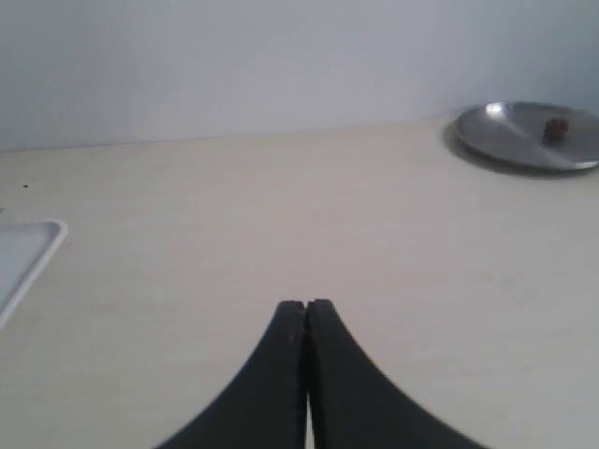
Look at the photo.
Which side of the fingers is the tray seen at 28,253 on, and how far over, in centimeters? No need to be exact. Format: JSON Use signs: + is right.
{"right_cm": -26}
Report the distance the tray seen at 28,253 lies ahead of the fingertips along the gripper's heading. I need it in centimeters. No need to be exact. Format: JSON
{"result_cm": 31}
